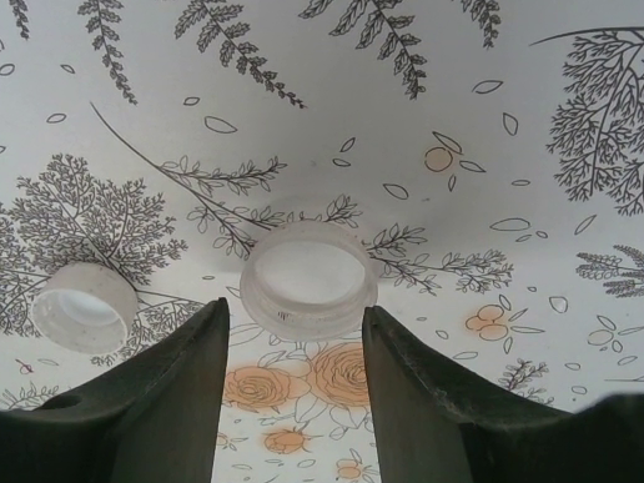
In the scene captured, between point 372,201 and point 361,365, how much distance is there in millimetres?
72

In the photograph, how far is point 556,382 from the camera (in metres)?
0.188

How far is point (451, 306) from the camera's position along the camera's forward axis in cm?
16.5

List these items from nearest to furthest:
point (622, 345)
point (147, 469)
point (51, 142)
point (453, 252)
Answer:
point (147, 469), point (51, 142), point (453, 252), point (622, 345)

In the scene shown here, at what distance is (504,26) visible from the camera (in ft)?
0.372

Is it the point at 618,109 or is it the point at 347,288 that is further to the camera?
the point at 347,288

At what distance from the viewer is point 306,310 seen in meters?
0.163

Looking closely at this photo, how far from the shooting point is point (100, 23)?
0.371ft

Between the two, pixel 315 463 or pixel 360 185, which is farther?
pixel 315 463

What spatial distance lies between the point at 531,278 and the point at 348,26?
3.79 inches

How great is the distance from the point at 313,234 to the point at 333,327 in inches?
1.44

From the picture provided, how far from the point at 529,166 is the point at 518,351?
0.075 m

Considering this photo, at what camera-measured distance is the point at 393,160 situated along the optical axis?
134 millimetres

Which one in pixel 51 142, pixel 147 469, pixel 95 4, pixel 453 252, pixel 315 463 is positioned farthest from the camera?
pixel 315 463

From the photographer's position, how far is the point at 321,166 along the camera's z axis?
13.5cm

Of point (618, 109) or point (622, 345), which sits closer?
point (618, 109)

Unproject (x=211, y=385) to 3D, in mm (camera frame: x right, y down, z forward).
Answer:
(-27, 35, 117)

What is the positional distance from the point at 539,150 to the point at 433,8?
1.87 inches

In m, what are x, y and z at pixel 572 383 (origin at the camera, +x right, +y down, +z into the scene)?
(0.095, 0.054, 0.188)

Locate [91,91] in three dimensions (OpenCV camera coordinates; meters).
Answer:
(-0.059, -0.038, 0.123)

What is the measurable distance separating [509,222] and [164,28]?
0.107 metres

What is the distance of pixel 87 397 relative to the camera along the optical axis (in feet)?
0.242

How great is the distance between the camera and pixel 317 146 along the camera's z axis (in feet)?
0.432
